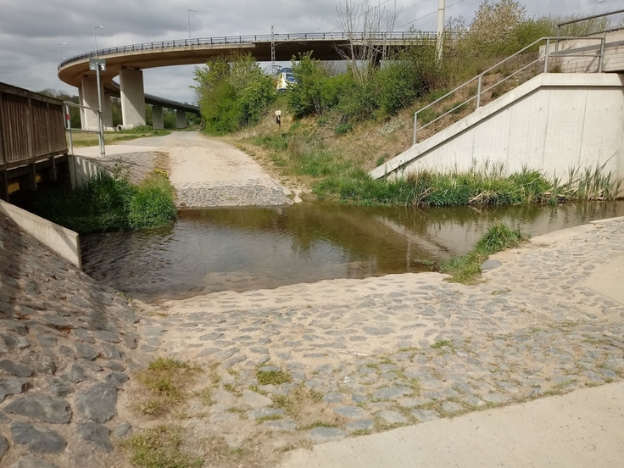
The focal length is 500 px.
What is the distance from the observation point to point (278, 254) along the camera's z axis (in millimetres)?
10664

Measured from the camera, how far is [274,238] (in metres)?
12.1

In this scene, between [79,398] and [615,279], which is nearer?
[79,398]

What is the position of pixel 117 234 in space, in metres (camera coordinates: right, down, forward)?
(-4.79, 0.01, 12.27)

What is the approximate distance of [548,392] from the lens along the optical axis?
4305mm

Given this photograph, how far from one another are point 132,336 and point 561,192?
15.3 metres

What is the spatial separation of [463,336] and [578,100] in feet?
45.8

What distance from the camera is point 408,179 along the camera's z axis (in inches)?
648

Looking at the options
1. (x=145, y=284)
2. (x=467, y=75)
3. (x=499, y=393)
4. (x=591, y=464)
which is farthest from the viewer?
(x=467, y=75)

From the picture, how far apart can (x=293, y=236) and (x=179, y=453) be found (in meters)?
8.96

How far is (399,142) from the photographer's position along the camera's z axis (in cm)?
1870

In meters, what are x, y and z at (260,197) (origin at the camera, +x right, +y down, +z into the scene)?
(-1.71, -1.20, 16.62)

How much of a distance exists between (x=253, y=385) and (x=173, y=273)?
5.30 m

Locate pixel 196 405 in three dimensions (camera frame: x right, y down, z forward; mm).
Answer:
(-969, 1438, 4172)

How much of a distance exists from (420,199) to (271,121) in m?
19.5

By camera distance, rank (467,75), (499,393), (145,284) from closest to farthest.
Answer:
(499,393)
(145,284)
(467,75)

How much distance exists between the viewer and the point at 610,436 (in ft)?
12.0

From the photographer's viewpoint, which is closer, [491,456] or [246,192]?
[491,456]

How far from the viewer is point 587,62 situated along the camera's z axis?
17.0m

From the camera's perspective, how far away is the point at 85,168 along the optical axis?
1430cm

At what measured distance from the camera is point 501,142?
1670cm

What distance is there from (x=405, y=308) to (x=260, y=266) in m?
3.93
